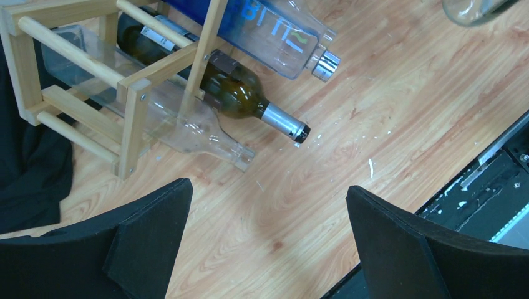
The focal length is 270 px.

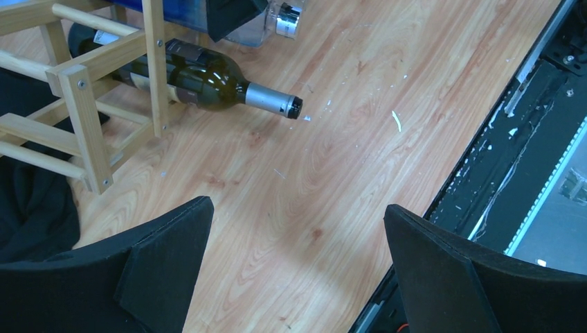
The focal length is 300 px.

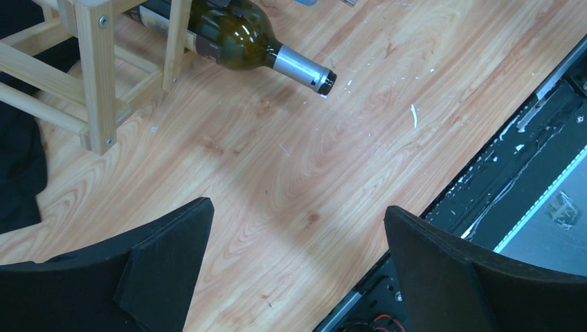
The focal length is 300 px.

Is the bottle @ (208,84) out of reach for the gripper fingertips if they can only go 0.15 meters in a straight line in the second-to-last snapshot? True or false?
true
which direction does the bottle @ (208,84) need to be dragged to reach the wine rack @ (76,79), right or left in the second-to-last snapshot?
left
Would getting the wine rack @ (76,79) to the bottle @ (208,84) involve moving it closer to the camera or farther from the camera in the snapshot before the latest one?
farther
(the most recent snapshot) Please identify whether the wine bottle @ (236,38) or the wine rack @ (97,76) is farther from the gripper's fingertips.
the wine bottle
